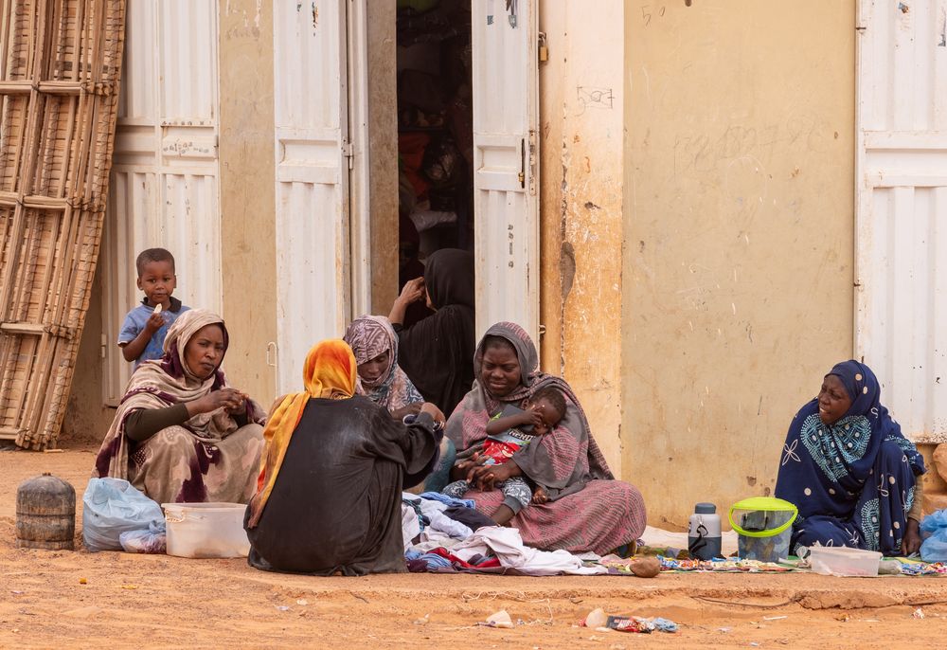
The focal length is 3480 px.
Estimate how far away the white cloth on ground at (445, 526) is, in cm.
1461.7
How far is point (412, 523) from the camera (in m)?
14.52
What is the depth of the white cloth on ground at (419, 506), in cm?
1492.2
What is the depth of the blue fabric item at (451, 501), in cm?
1507.0
